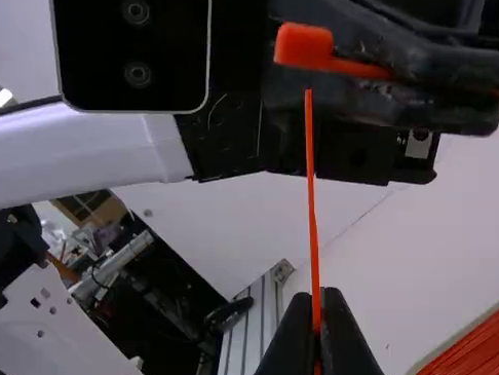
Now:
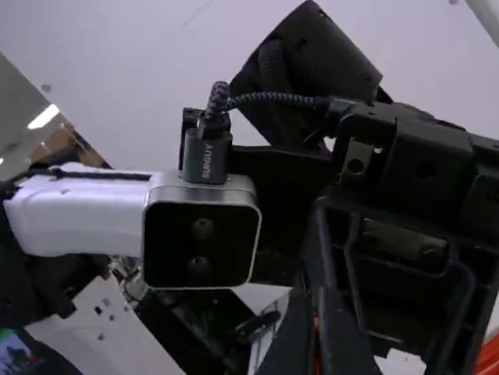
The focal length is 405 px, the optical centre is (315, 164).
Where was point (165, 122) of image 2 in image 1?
hidden
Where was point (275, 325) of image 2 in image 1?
[248, 313]
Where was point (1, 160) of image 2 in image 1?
out of view
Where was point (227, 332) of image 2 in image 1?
[202, 317]
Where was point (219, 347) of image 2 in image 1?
[194, 332]
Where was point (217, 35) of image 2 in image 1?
hidden
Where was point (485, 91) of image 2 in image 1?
hidden
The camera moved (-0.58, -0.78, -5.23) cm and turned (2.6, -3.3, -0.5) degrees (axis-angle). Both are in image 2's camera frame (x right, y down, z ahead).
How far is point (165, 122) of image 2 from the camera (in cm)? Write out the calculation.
Same point in image 1: hidden, so can't triangulate
Depth by eye: about 81.6 cm
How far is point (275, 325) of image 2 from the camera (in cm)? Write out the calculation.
Same point in image 1: (248, 313)
Lens distortion: small
Without the rotation = (248, 313) rotated by (-2.6, 3.3, 0.5) degrees = (269, 332)
Parallax in y = 332 - 325 = 7 px, too small to triangulate
Depth by eye: about 82.3 cm
